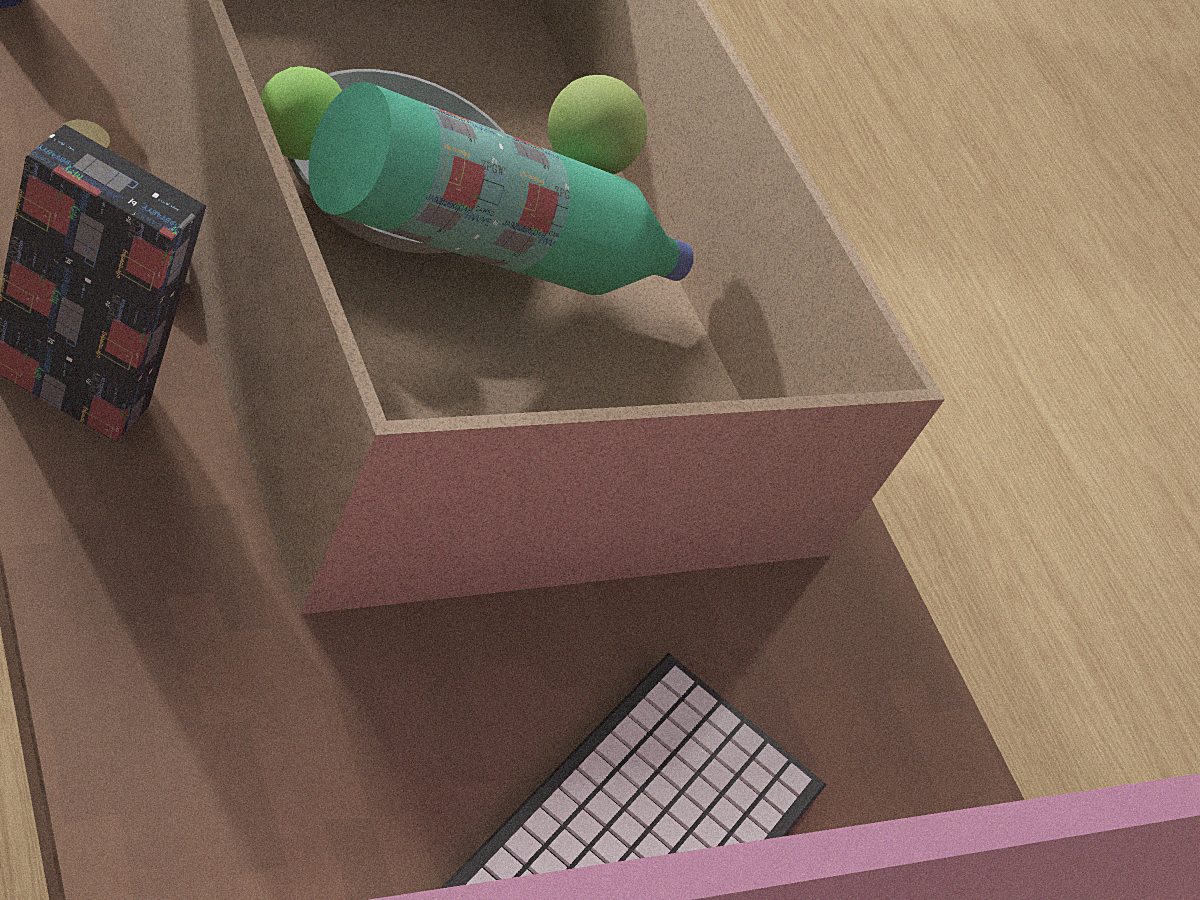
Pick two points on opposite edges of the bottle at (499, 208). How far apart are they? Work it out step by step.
True span ≈ 8.6 cm
Edges: (480, 260), (525, 141)
Span in the image = √((525 - 480)² + (260 - 141)²) = 127 px
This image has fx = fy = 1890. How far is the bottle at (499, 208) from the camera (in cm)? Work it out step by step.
Distance = focal length · true span / span in the image = 1890 · 8.6 / 127 = 128.0 cm
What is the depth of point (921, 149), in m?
3.02
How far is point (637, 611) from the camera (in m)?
1.24
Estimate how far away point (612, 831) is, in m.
1.10
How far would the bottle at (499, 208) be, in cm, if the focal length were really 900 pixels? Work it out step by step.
Distance = focal length · true span / span in the image = 900 · 8.6 / 127 = 60.9 cm
